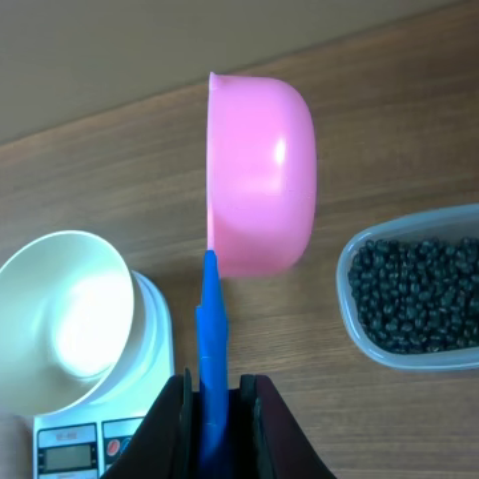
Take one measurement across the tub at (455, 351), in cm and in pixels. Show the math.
True span ≈ 12.3 cm
Opposite edges: (447, 208), (470, 368)
Span in the image = √((470 − 447)² + (368 − 208)²) = 162 px
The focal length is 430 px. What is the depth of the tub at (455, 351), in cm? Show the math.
Depth = focal length × true span / span in the image = 430 × 12.3 / 162 = 32.6 cm
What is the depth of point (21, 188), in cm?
60.1
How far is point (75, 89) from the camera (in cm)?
57.8
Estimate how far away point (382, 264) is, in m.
0.350
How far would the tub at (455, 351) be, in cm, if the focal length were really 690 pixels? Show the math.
Depth = focal length × true span / span in the image = 690 × 12.3 / 162 = 52.4 cm
